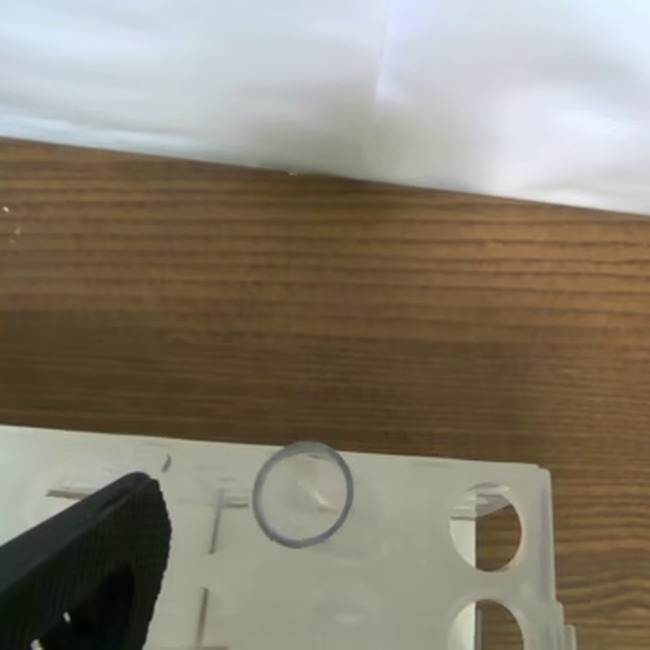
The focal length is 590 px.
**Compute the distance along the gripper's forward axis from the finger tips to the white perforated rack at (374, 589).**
14 mm

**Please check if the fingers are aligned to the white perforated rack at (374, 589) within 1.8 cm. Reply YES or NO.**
NO

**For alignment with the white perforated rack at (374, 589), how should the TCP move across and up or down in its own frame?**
left by 9 mm and down by 38 mm

